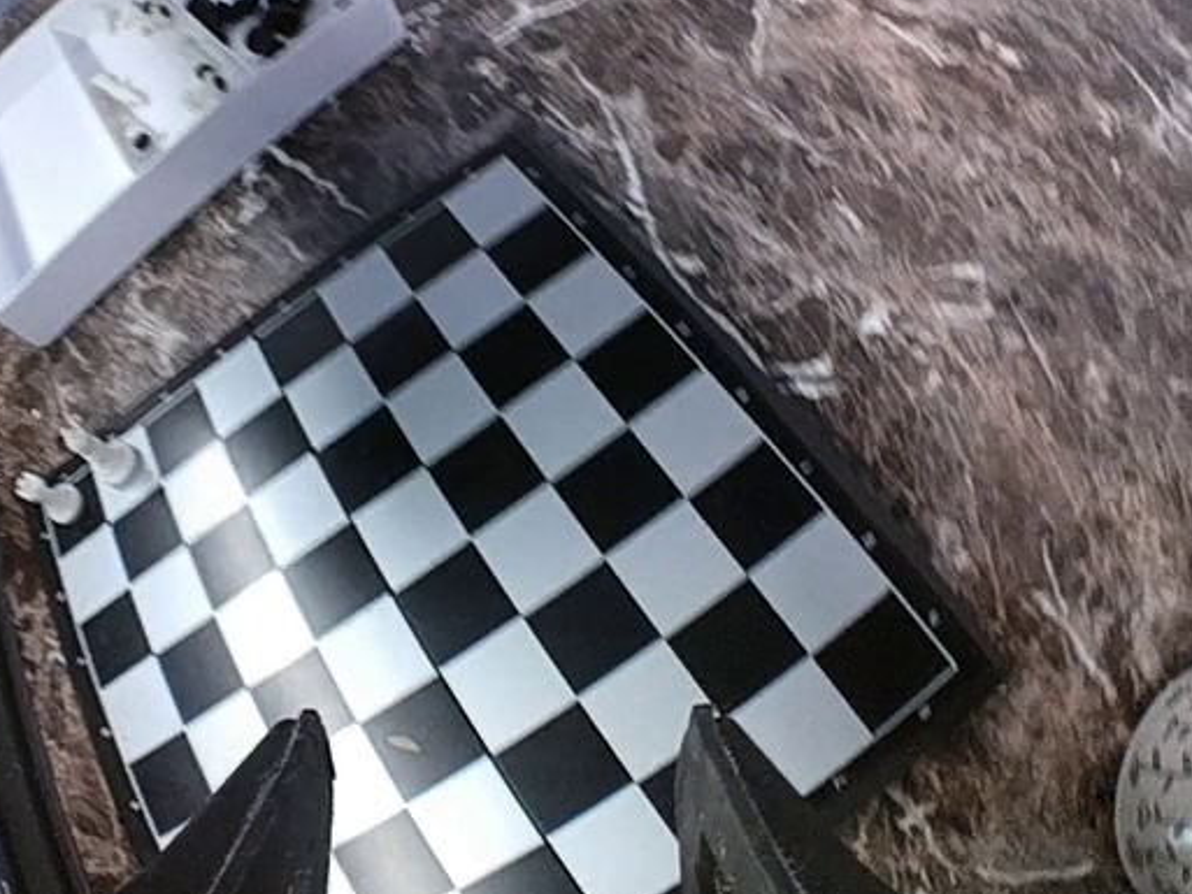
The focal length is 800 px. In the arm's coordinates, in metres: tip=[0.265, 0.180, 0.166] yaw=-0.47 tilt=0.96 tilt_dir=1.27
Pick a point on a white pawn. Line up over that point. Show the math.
White pawn: at (61, 502)
Where the gripper would land: (619, 749)
Offset right in the image ≈ -0.229 m
Offset up in the image ≈ 0.090 m
Image right, in the arm's axes = (cos(yaw), sin(yaw)) = (cos(-0.47), sin(-0.47)) = (0.892, -0.453)
Image up, in the arm's axes = (-sin(yaw), cos(yaw)) = (0.453, 0.892)
Move = offset right · image right + offset up · image up = -0.229 · (0.892, -0.453) + 0.090 · (0.453, 0.892) = (-0.163, 0.184) m
Target = tip + move = (0.265, 0.180) + (-0.163, 0.184) = (0.102, 0.364) m
Length of the move = √((-0.163)² + 0.184²) = 0.246 m
Lined up before moving (within 0.02 m)? 0.246 ≥ 0.02, so no
